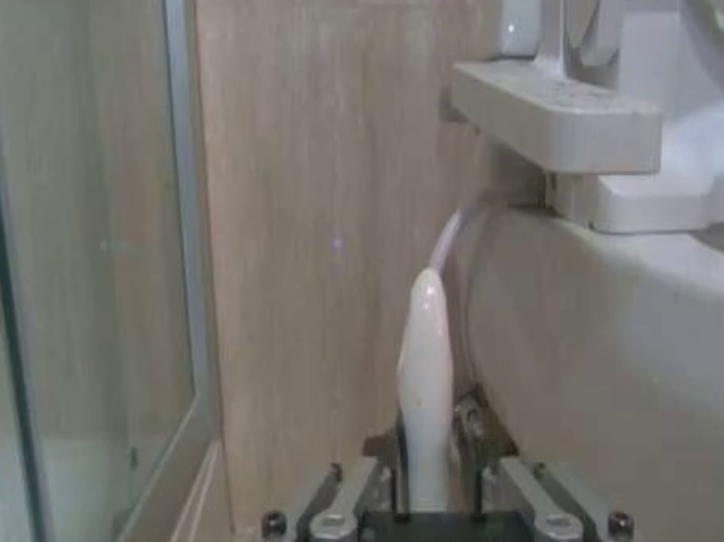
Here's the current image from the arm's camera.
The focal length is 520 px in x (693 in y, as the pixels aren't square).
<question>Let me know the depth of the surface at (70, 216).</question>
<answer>34.3 cm</answer>
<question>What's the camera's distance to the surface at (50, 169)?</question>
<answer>33.2 cm</answer>
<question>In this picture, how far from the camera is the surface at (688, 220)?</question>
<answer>38.0 cm</answer>
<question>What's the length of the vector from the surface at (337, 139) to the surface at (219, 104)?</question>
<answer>16.2 cm</answer>
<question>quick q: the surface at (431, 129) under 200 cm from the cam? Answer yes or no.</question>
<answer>Yes</answer>
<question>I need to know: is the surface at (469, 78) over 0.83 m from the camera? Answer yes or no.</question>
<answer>No</answer>
